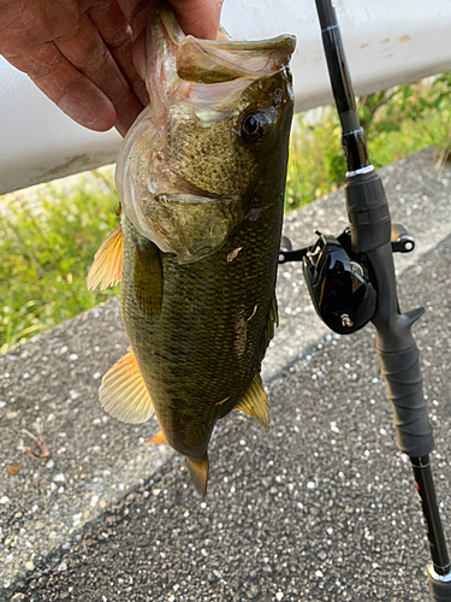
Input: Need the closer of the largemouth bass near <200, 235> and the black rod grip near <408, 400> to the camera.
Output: It's the largemouth bass.
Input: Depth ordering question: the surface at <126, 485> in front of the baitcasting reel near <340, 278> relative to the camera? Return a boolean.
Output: false
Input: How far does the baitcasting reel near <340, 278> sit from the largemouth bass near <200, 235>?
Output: About 12.7 centimetres, straight-line.
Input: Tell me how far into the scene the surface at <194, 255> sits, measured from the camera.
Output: Approximately 41.4 centimetres.
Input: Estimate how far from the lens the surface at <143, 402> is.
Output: The surface at <143, 402> sits about 51.6 centimetres away.
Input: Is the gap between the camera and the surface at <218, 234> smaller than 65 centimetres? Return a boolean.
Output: true
